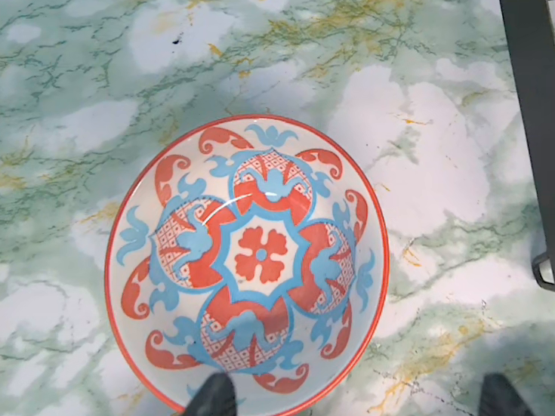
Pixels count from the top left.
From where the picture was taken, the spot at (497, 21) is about 28.8 cm away.
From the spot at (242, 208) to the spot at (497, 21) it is 18.7 cm.
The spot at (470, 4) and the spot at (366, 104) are 9.1 cm apart.
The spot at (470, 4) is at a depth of 29.0 cm.
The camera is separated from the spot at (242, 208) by 28.1 cm.
